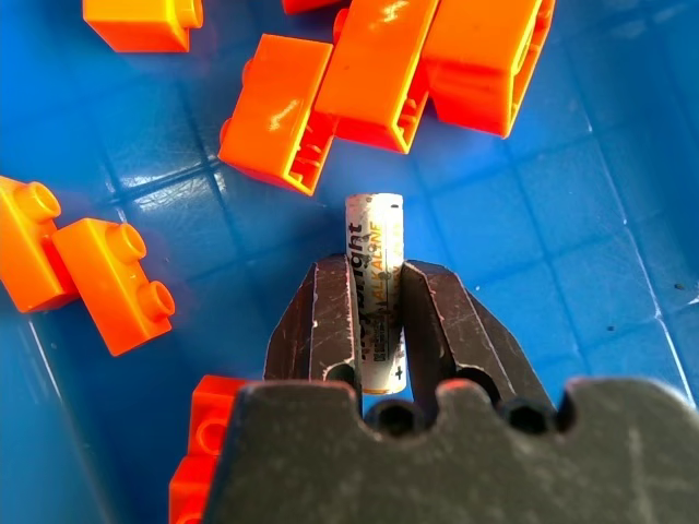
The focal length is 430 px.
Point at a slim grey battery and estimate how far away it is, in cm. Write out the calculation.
Location: (372, 215)
Opposite edges: (373, 194), (378, 393)
Span in pixels = √((378 - 373)² + (393 - 194)²) = 199 px
Real span ≈ 4.8 cm
Depth = focal length × real span / span in pixels = 430 × 4.8 / 199 = 10.4 cm
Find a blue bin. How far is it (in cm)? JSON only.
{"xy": [566, 221], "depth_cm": 11.4}
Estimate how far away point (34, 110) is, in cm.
10.7
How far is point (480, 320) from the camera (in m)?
0.07
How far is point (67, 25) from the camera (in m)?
0.11
